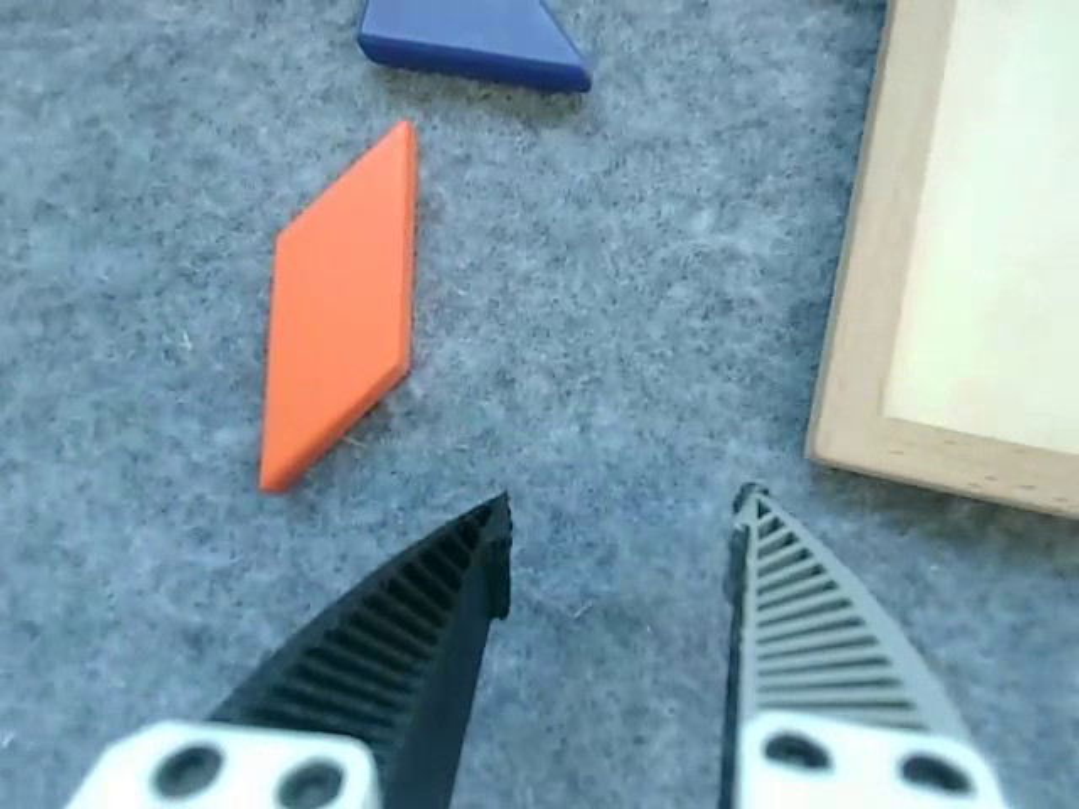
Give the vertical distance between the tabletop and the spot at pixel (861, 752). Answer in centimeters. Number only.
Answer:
6
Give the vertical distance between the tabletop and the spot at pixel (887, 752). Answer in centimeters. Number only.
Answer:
6
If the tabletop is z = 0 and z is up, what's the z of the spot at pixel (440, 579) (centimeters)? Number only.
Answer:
3
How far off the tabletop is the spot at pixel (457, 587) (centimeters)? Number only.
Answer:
3
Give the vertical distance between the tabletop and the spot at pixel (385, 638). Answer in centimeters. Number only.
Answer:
4
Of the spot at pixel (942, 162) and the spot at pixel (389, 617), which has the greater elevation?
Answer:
spot at pixel (389, 617)
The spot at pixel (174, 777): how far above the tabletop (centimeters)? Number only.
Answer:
7
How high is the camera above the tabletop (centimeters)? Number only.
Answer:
14
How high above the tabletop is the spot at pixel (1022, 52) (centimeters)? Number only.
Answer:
0
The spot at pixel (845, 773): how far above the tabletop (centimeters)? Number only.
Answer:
6
